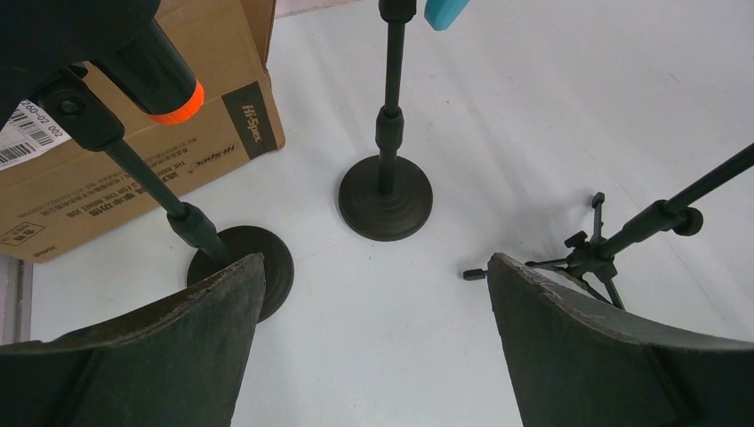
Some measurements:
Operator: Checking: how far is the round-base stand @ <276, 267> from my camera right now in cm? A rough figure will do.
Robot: 39cm
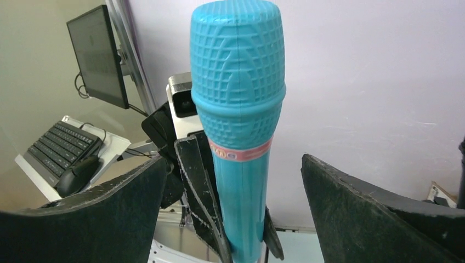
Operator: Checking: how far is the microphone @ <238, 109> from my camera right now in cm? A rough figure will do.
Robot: 10cm
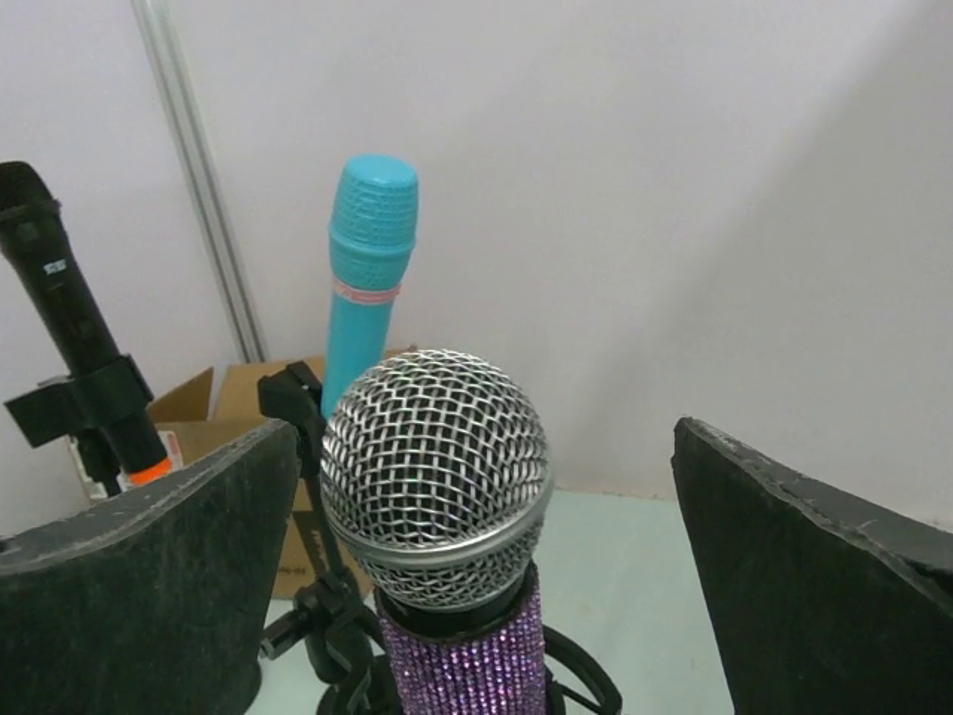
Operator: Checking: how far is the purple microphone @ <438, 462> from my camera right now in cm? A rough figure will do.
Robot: 12cm
